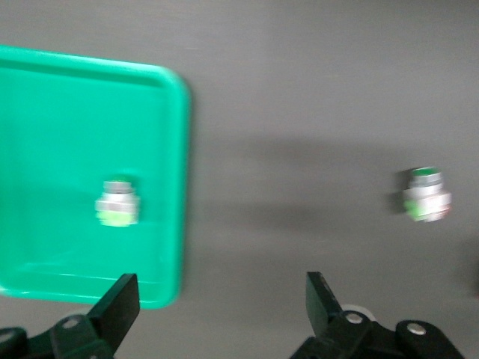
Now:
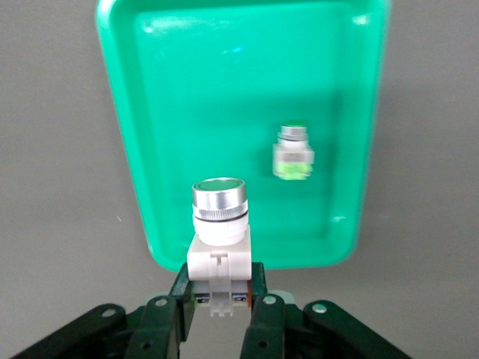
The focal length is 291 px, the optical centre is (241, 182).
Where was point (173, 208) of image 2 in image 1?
[14, 234]
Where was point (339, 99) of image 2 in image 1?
[163, 162]
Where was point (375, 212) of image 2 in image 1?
[202, 264]
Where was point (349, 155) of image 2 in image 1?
[166, 211]
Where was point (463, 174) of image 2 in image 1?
[277, 242]
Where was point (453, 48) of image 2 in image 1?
[255, 137]
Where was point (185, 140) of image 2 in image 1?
[28, 175]
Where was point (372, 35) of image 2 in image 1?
[174, 117]
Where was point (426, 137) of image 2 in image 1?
[241, 205]
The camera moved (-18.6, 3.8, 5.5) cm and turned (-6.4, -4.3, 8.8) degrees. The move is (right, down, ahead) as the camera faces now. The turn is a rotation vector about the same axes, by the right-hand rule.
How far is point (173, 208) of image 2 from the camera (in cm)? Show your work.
In image 1: (14, 234)
Lens distortion: small
Without the rotation = (14, 234) rotated by (6.4, 4.3, -8.8) degrees = (58, 229)
Shift in x = 58 − 173 = -115 px
Pixels from centre = 58 − 241 = -183 px
Depth = (focal length × move right − pixels from centre × move ahead) / shift = (291 × (-18.6) − (-183) × 5.5) / (-115) = (-5412.6 − (-1006.5)) / (-115) = -4406.1 / (-115) = 38.3 cm
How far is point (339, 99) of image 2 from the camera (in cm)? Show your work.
In image 1: (163, 162)
Lens distortion: small
Without the rotation = (163, 162) rotated by (6.4, 4.3, -8.8) degrees = (181, 140)
Shift in x = 181 − 339 = -158 px
Pixels from centre = 181 − 241 = -60 px
Depth = (focal length × move right − pixels from centre × move ahead) / shift = (291 × (-18.6) − (-60) × 5.5) / (-158) = (-5412.6 − (-330)) / (-158) = -5082.6 / (-158) = 32.2 cm
